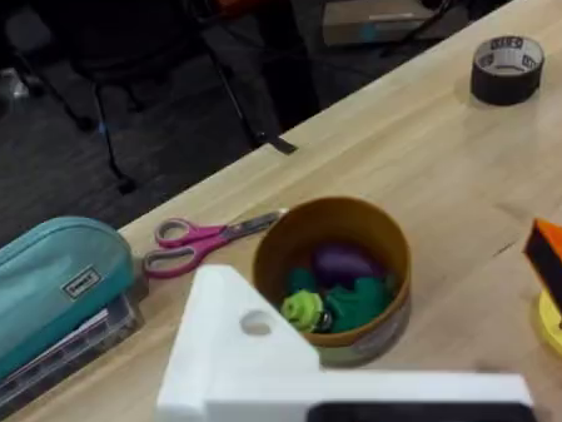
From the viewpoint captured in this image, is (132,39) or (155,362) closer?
(155,362)

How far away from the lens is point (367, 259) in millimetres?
452

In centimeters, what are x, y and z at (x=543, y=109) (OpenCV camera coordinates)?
(33.8, -13.0, 56.2)

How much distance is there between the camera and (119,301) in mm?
513

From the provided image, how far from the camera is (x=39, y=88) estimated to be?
2.945m

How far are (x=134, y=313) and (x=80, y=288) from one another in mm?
62

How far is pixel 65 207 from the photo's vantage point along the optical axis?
87.95 inches

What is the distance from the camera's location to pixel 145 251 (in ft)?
1.927

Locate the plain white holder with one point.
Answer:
(247,346)

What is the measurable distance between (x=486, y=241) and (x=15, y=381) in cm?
51.2

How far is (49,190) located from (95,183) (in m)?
0.247

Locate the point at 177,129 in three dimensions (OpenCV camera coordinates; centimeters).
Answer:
(-52.5, -41.4, 237.0)

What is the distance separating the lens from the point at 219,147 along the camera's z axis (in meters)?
2.208

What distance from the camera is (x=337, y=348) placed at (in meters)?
0.379

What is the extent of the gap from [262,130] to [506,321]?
182.0 centimetres

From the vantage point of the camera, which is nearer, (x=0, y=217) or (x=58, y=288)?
(x=58, y=288)

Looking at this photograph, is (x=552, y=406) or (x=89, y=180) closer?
(x=552, y=406)

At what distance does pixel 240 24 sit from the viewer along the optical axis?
268.8cm
